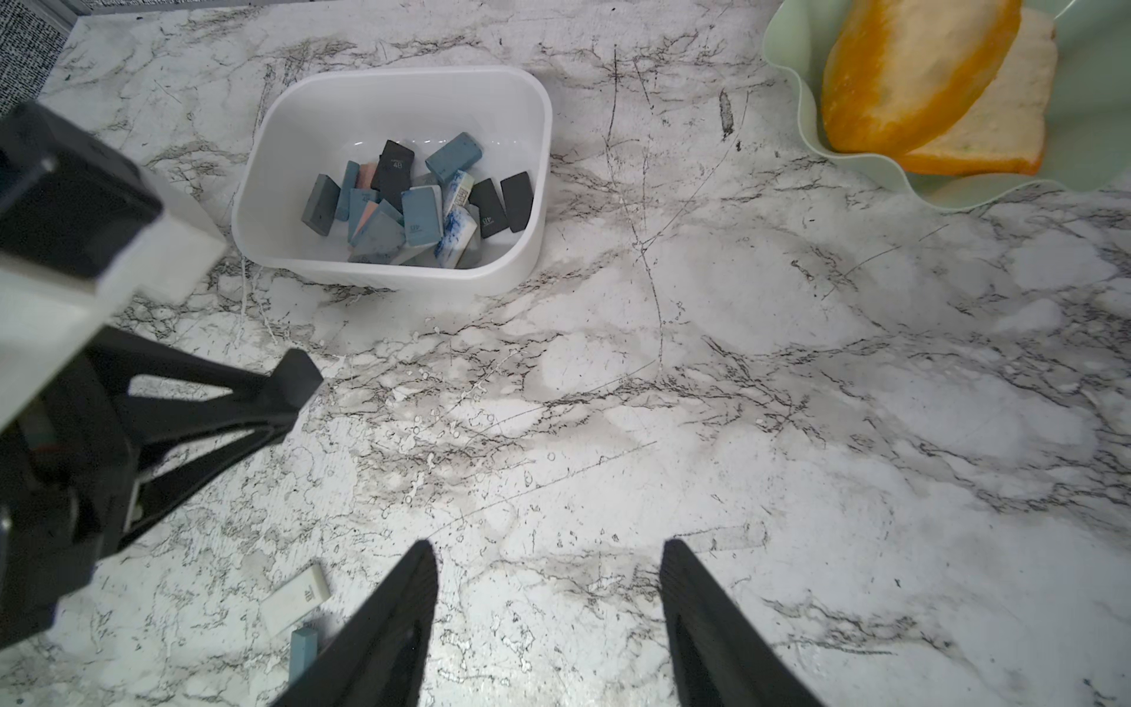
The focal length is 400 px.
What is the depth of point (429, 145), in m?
0.371
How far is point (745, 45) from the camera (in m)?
0.357
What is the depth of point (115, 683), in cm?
29.6
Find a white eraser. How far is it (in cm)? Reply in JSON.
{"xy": [304, 592], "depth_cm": 28.7}
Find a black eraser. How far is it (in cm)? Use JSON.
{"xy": [492, 217], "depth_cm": 33.6}
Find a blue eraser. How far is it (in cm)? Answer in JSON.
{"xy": [461, 153], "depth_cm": 35.2}
